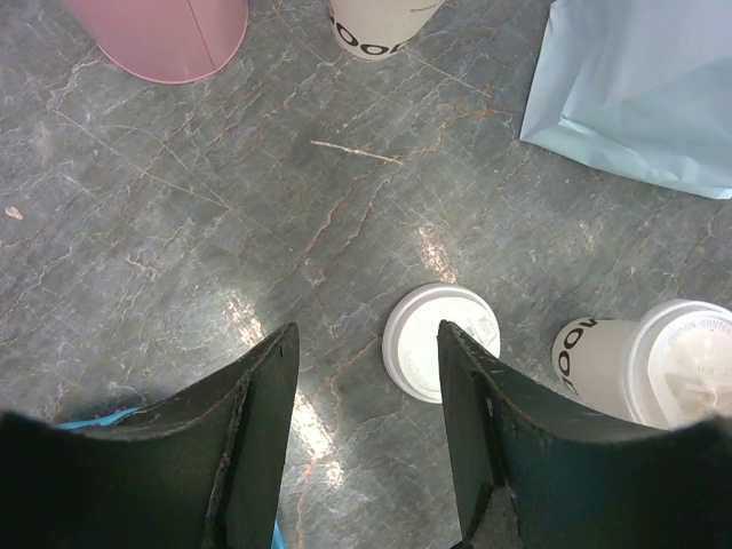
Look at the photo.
- What is the distance between the camera and the surface at (496, 252)? Answer in mm. Number only.
= 355
- Give the depth of the surface at (689, 129) relative to the camera. Answer in mm. Number only.
= 246
- the depth at the surface at (232, 275)? Answer in mm. Number only.
= 318
- If I'm looking through this camera, how far away is the surface at (714, 316)? Answer in mm. Number only.
= 261
- For this image, determine the depth of the surface at (657, 530). Answer in mm. Number only.
= 41
